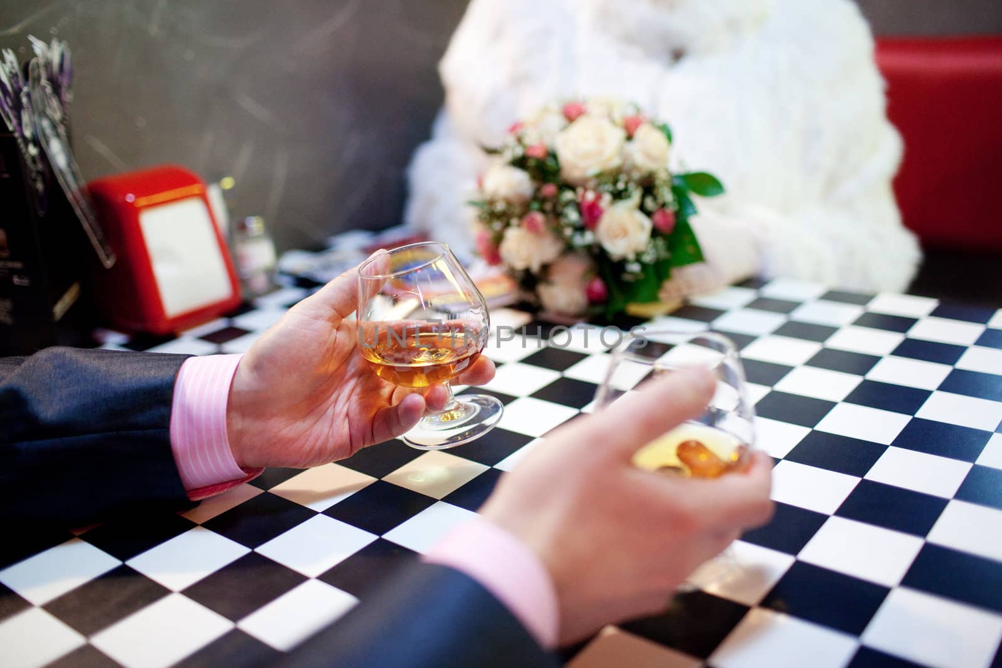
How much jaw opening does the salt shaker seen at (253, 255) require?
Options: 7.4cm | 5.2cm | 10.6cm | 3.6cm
3.6cm
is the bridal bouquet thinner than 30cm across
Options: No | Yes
Yes
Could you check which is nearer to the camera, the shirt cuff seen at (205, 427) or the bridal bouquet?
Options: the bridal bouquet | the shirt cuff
the shirt cuff
